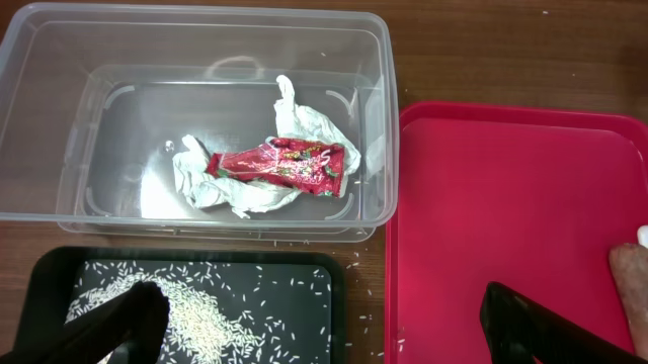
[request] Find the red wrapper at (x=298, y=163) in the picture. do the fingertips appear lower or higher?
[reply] lower
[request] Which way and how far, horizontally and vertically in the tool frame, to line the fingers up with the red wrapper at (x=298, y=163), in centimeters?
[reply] 2.5 centimeters left and 5.0 centimeters down
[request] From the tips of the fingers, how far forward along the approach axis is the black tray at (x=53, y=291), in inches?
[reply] roughly 6.0 inches
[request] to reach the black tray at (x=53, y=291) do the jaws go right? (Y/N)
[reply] N
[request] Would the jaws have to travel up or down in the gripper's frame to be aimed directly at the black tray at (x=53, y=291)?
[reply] down
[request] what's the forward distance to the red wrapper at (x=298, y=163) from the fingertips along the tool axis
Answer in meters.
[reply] roughly 0.226 meters
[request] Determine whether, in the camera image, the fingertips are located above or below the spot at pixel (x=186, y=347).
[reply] above
